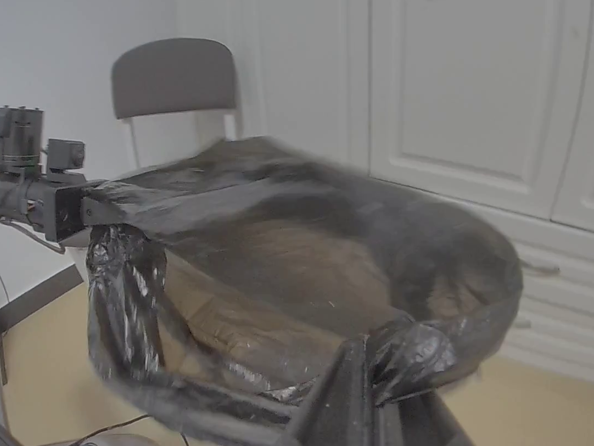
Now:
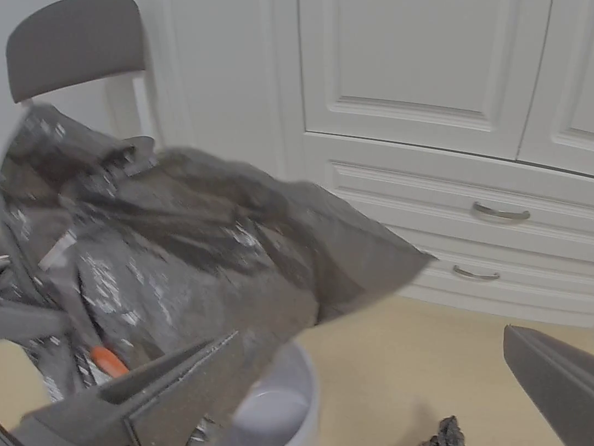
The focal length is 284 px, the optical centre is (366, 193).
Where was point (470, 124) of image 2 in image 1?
[510, 186]
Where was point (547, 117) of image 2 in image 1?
[579, 183]
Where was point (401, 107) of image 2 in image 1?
[451, 167]
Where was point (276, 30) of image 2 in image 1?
[351, 93]
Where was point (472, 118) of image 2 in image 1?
[512, 180]
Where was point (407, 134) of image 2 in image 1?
[455, 190]
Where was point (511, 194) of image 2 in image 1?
[544, 250]
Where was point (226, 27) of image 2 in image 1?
[309, 85]
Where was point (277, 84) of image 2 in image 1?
[348, 137]
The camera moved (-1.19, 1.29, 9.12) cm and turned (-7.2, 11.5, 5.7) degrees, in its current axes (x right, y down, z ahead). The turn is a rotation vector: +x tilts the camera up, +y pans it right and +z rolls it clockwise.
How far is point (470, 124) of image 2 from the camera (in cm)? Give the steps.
Same point in image 1: (510, 186)
Lens distortion: too large to triangulate
Depth: about 45.7 cm
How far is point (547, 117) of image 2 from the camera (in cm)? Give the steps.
Same point in image 1: (579, 183)
Lens distortion: too large to triangulate
Depth: about 40.7 cm
